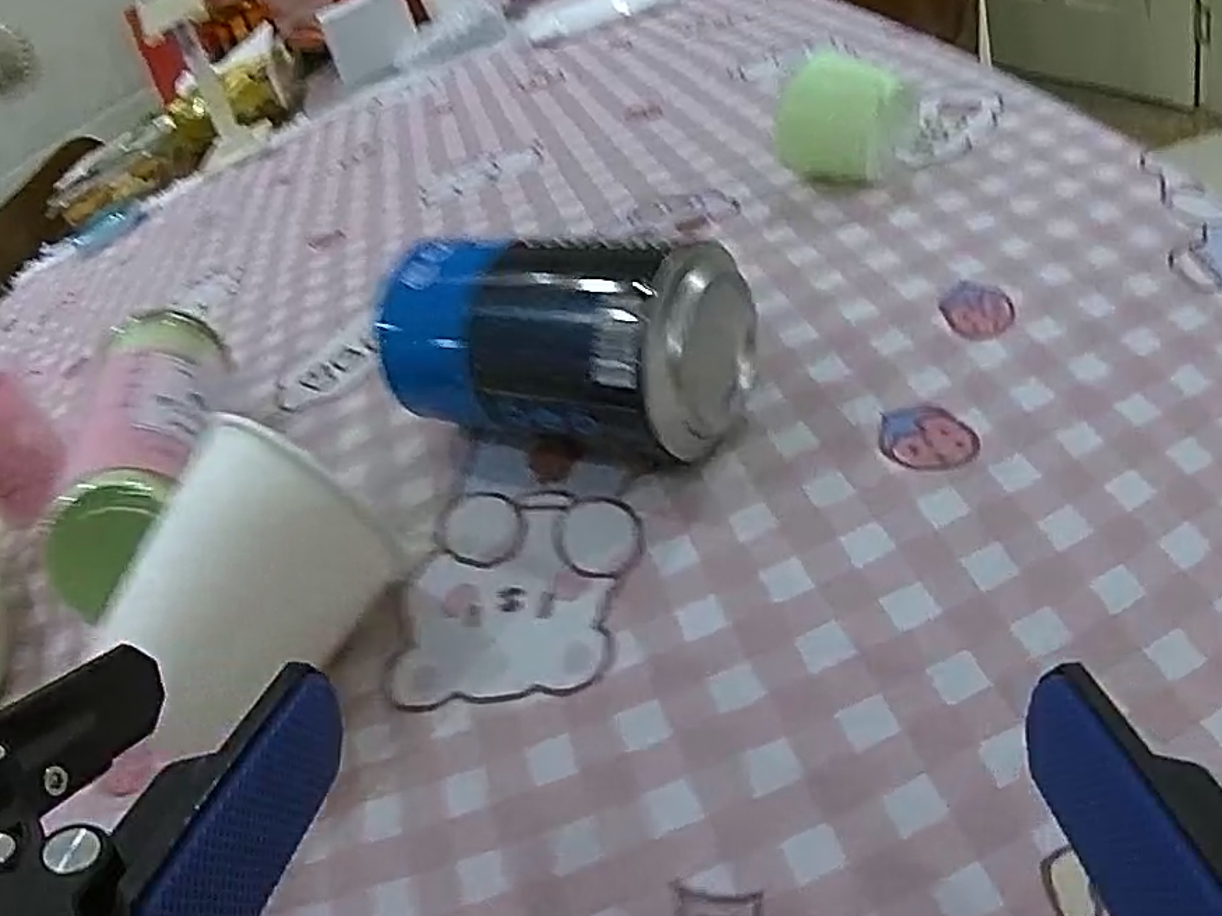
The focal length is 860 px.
Can I get the width of the can @ (602, 344), in mm? Format: JSON Answer: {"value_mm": 56}
Next, the distance between the green lid @ (98, 525) and the paper cup @ (261, 570). (in mm) Format: JSON Answer: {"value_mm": 84}
In the real world, how long is the can @ (602, 344), in mm? Format: JSON Answer: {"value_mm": 121}
